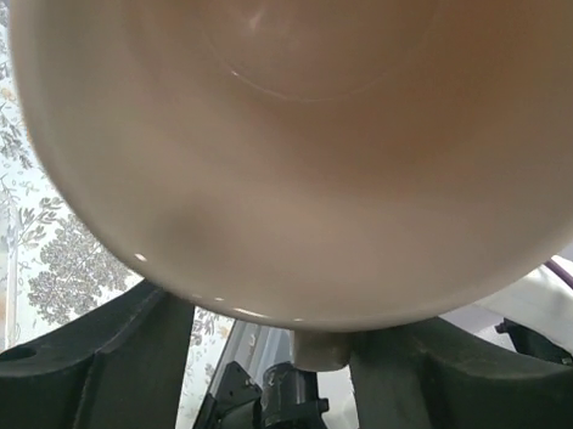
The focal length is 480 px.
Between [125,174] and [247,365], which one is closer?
[125,174]

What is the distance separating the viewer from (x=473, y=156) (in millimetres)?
101

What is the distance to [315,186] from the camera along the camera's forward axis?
0.366 ft

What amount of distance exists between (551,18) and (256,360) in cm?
65.7

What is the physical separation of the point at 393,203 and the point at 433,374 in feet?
0.156

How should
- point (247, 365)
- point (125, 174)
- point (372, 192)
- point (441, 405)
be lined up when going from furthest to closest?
1. point (247, 365)
2. point (372, 192)
3. point (125, 174)
4. point (441, 405)

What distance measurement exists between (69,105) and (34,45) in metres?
0.011

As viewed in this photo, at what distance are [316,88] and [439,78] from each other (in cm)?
3.1

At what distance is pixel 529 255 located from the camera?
83 mm

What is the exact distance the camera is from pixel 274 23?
0.407ft

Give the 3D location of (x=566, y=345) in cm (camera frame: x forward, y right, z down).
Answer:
(39.9, 23.0, 10.8)

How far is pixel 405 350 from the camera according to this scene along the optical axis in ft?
0.267

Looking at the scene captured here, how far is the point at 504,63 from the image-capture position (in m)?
0.101

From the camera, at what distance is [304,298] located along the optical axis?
0.090m

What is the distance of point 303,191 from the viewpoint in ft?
0.361

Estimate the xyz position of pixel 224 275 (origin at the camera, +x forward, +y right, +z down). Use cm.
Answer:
(9.0, -1.2, 1.1)

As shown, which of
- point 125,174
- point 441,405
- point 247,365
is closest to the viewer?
point 441,405

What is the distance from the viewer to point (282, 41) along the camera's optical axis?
4.94 inches

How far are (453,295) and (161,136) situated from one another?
0.065 m

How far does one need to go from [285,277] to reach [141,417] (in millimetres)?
37

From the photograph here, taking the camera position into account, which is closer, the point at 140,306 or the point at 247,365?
the point at 140,306

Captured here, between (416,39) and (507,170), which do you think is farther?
(416,39)

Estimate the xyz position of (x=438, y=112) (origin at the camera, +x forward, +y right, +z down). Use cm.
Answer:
(11.2, 3.5, -2.4)
